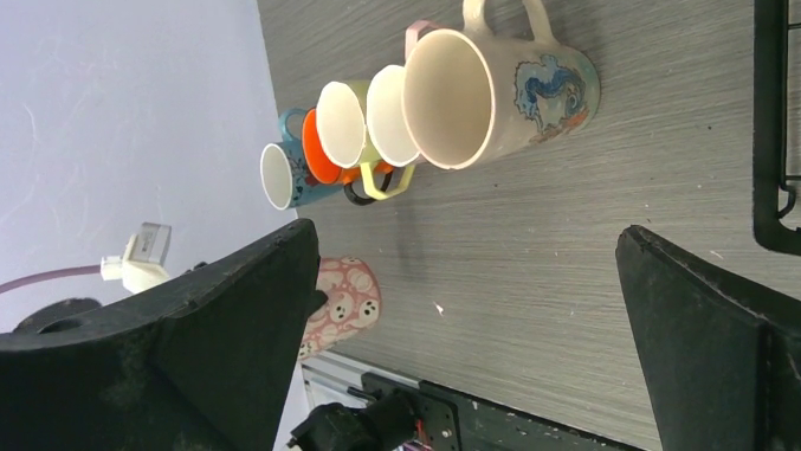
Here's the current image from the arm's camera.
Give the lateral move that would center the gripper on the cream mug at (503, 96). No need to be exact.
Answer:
Approximately 2cm right.
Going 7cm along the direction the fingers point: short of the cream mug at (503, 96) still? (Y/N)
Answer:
Y.
